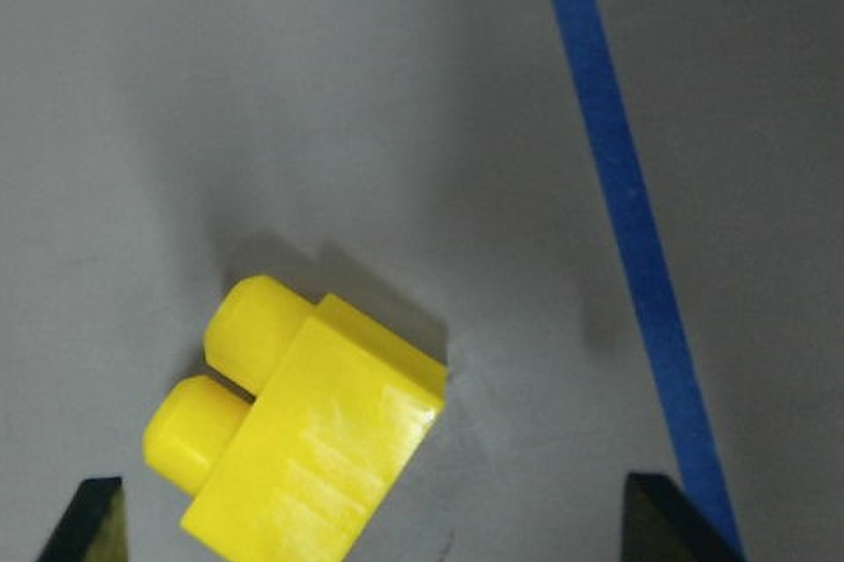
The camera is 205 millimeters above the work surface.
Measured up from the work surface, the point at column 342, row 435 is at 30 millimeters.
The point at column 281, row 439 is 30 millimeters above the work surface.
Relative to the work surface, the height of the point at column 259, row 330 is 21 millimeters.
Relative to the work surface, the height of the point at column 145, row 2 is 0 millimeters.
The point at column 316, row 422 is 29 millimeters above the work surface.
